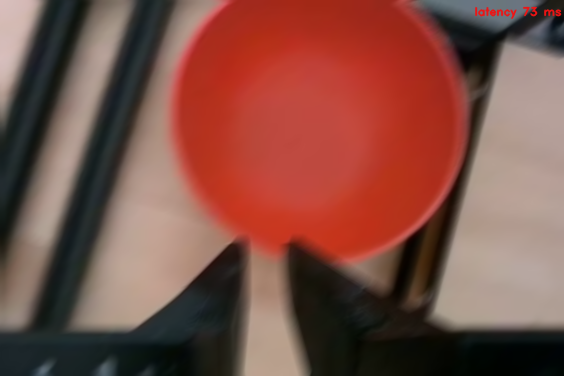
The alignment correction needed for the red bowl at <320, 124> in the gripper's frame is 0.041 m right and 0.025 m up.
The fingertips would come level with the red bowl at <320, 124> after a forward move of 0.120 m.
